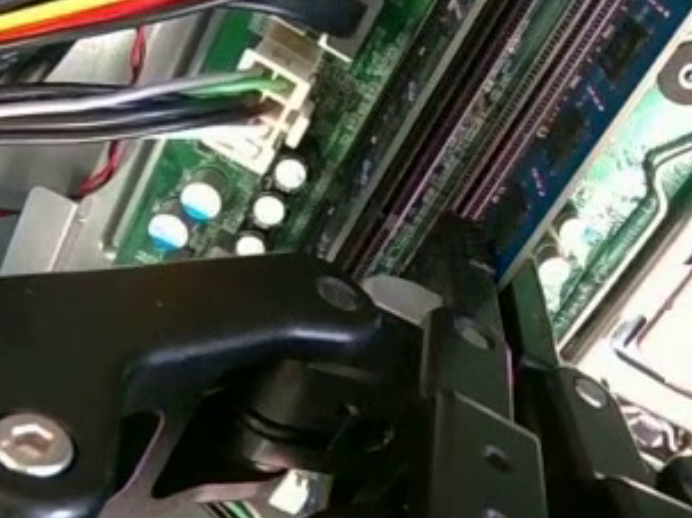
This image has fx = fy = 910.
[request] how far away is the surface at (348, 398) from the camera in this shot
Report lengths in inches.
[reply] roughly 4.4 inches
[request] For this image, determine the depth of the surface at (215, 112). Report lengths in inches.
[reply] roughly 5.7 inches
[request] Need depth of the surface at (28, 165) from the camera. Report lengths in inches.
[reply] roughly 7.9 inches
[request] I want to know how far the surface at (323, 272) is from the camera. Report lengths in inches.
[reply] roughly 4.8 inches
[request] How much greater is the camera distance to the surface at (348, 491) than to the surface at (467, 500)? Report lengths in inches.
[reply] roughly 1.1 inches
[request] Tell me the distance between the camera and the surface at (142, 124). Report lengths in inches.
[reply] roughly 5.3 inches
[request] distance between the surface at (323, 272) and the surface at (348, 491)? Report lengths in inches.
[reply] roughly 1.1 inches
